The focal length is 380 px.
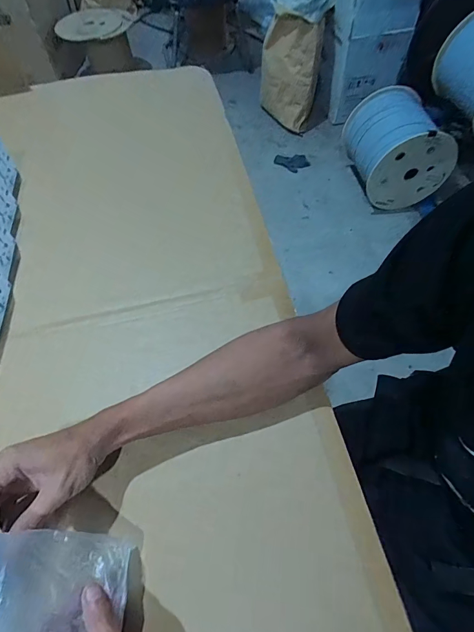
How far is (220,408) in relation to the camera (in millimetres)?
411

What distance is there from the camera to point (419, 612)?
40.5cm

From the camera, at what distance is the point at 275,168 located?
1.804 meters

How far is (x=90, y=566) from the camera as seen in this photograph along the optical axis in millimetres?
335

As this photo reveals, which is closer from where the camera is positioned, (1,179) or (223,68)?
(1,179)

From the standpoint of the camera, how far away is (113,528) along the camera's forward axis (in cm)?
39.2

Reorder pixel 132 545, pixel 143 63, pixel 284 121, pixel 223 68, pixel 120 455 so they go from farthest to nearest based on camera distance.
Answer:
1. pixel 223 68
2. pixel 143 63
3. pixel 284 121
4. pixel 120 455
5. pixel 132 545

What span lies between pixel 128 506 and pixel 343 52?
2.021 meters

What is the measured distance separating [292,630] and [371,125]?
1.617 metres

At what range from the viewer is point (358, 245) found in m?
1.527

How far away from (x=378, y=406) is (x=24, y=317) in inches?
19.86

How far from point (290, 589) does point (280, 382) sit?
0.649ft

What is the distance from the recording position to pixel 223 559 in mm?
383

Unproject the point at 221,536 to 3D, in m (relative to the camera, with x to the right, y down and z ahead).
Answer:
(-0.016, 0.226, 0.393)

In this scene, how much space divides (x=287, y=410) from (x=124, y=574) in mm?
228

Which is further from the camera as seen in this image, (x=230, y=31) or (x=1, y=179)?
(x=230, y=31)

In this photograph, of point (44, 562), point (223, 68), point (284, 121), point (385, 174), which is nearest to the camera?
point (44, 562)

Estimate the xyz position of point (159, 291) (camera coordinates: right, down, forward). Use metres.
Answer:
(-0.113, -0.037, 0.561)

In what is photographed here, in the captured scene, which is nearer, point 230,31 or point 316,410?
point 316,410

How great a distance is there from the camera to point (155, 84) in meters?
0.863

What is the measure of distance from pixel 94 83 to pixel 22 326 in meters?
0.602

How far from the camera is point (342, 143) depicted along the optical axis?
180.2 centimetres

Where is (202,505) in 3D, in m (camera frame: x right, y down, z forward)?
(-0.037, 0.201, 0.404)
